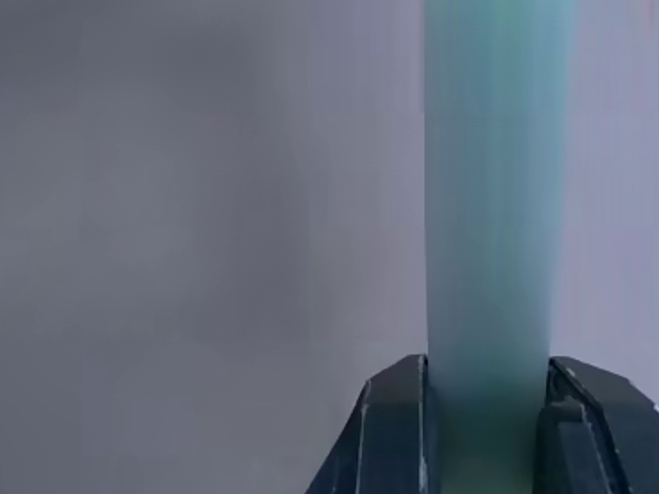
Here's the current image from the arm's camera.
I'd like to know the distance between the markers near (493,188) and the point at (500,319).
1.5 cm

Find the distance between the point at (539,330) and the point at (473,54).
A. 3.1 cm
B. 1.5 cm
A. 3.1 cm

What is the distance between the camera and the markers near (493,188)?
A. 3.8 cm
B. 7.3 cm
B. 7.3 cm

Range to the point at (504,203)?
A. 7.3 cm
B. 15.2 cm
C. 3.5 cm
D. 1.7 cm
A. 7.3 cm

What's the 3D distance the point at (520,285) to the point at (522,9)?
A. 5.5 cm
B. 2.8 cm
B. 2.8 cm

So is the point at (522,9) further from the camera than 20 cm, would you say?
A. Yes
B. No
B. No

